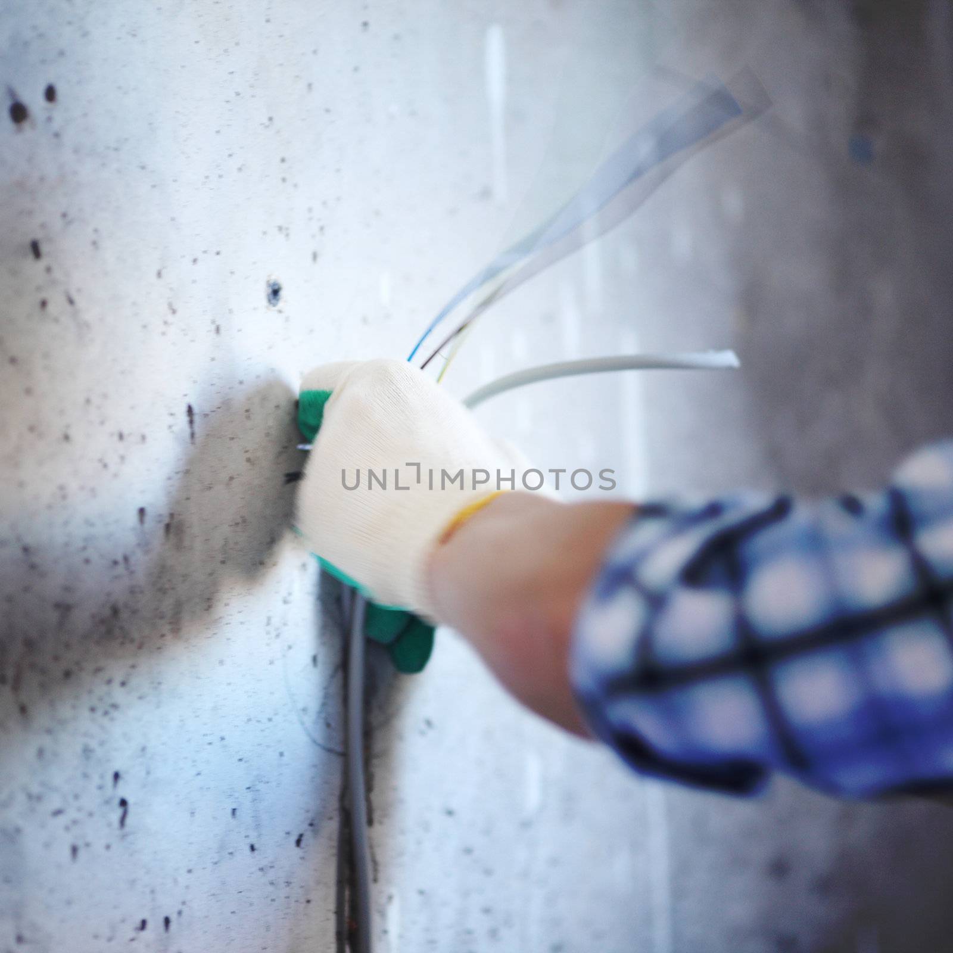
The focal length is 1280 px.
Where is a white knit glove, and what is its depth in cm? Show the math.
Pixel: (388, 446)
Opposite edges: (384, 603), (399, 362)
Apparent size = √((399 − 384)² + (603 − 362)²) = 241 px
Actual size ≈ 8.6 cm
Distance = focal length × actual size ÷ apparent size = 1280 × 8.6 ÷ 241 = 45.7 cm
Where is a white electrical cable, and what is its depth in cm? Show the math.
Pixel: (606, 366)
Opposite edges: (465, 398), (736, 355)
Apparent size = √((736 − 465)² + (398 − 355)²) = 274 px
Actual size ≈ 11.7 cm
Distance = focal length × actual size ÷ apparent size = 1280 × 11.7 ÷ 274 = 54.7 cm
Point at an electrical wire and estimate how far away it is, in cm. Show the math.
Pixel: (619, 176)
Opposite edges: (408, 358), (754, 78)
Apparent size = √((754 − 408)² + (358 − 78)²) = 445 px
Actual size ≈ 19.5 cm
Distance = focal length × actual size ÷ apparent size = 1280 × 19.5 ÷ 445 = 56.1 cm
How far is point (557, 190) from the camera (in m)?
0.634
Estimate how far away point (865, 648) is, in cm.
33.2
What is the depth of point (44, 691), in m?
0.441
